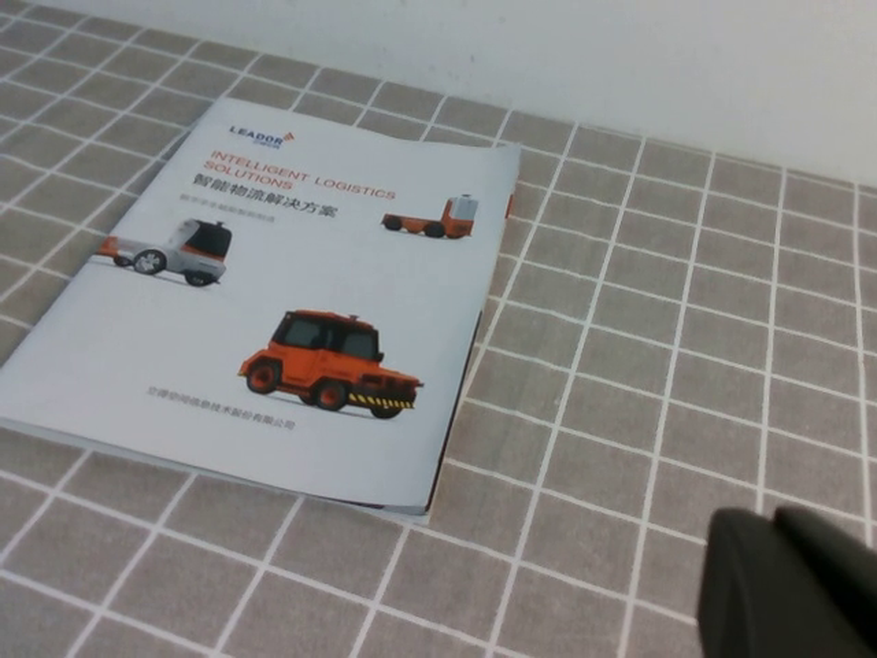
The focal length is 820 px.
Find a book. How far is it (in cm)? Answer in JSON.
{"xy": [269, 325], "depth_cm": 43.8}
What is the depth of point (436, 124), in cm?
59.3
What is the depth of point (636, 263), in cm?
49.9
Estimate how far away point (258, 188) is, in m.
0.523
